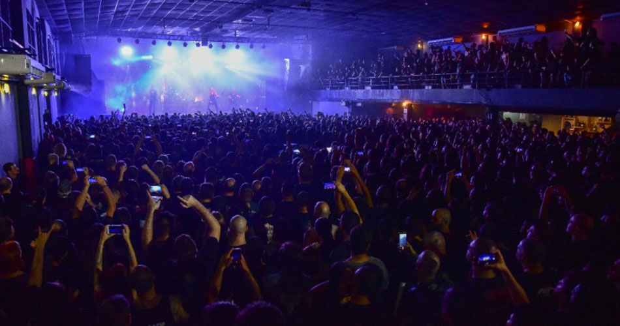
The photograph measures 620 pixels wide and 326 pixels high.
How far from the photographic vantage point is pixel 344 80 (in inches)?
1061

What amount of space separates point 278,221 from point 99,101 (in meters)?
27.2

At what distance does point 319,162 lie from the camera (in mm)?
8414

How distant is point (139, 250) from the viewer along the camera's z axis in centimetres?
444

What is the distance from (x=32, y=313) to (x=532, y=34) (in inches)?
921

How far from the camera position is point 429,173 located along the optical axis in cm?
723

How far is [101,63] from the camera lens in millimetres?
36812

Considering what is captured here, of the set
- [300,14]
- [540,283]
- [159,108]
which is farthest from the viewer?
[159,108]

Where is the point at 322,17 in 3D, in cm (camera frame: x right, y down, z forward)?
(66, -757, 2281)

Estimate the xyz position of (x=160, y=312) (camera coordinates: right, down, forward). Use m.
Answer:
(-1.02, 1.02, 2.99)

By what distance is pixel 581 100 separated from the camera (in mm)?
13602

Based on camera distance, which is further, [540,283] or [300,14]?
[300,14]

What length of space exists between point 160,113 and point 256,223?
36.6 meters

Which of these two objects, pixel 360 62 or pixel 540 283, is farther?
pixel 360 62

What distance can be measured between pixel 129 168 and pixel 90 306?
3.51 metres

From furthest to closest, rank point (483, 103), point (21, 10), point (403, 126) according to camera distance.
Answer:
1. point (483, 103)
2. point (403, 126)
3. point (21, 10)

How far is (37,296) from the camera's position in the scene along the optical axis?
281 cm

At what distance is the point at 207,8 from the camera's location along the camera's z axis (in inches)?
818

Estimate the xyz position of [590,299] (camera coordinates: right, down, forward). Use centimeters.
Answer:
(163, 79, 254)

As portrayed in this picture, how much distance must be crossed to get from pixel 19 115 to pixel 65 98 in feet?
52.6

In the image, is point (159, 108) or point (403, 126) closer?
point (403, 126)

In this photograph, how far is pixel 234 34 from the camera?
98.3 feet

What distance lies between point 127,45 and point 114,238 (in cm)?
3727
